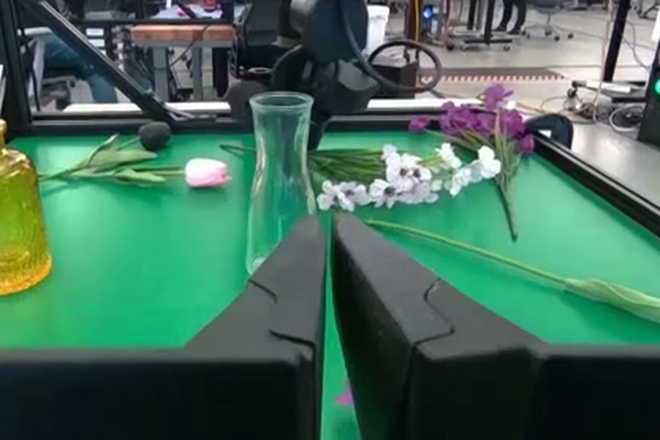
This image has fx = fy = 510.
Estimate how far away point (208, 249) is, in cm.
46.0
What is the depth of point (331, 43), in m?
0.465
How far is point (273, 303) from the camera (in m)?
0.067
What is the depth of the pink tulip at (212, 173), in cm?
55.9
